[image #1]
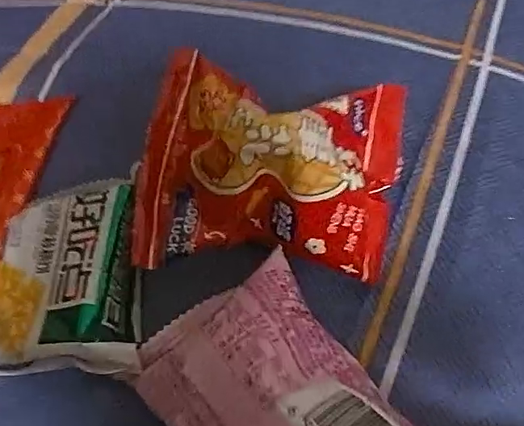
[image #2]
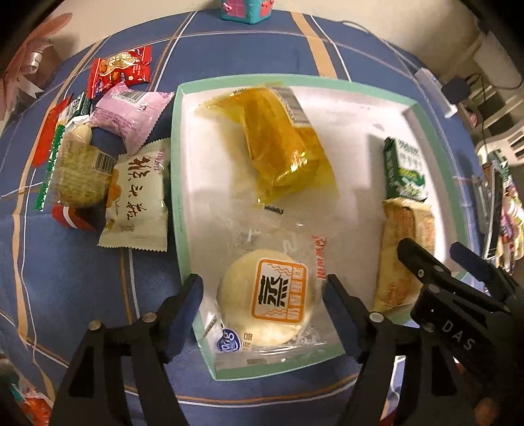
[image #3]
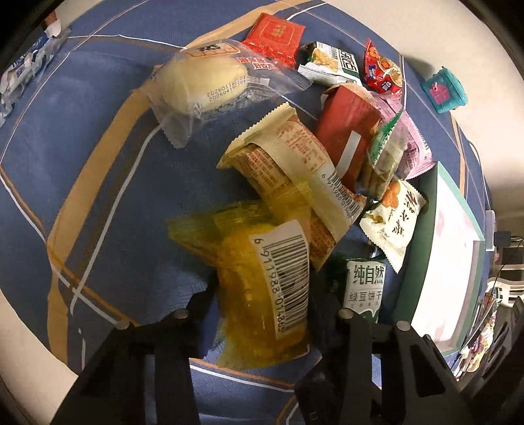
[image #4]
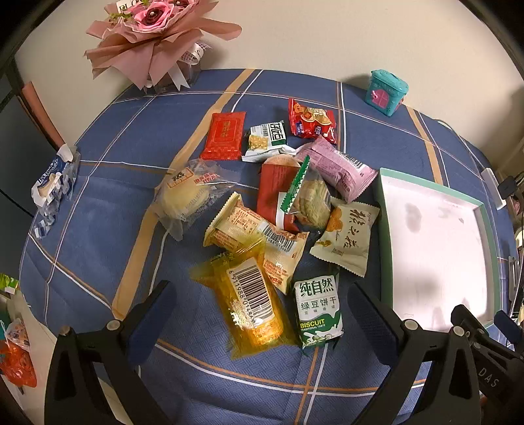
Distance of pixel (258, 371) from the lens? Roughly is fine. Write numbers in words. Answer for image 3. twelve centimetres
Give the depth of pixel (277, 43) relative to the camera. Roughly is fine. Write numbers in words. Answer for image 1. twenty-two centimetres
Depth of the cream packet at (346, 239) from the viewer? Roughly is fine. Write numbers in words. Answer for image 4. twenty centimetres
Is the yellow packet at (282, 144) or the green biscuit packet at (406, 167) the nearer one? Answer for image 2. the yellow packet
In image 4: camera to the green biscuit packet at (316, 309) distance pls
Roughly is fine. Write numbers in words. sixteen centimetres
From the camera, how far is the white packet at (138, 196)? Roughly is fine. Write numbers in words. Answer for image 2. thirteen centimetres
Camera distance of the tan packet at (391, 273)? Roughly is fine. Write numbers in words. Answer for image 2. fourteen centimetres
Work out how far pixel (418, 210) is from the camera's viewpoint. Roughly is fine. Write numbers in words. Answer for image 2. thirteen centimetres
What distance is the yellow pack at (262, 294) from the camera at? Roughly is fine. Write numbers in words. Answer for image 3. eight centimetres
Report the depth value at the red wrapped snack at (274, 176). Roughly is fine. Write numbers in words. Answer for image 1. fifteen centimetres
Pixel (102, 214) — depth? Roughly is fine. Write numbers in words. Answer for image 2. thirteen centimetres
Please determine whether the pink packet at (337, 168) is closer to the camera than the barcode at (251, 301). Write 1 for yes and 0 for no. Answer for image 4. 0
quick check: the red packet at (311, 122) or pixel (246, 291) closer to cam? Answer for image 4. pixel (246, 291)
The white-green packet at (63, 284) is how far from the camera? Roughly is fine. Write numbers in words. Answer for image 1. fifteen centimetres
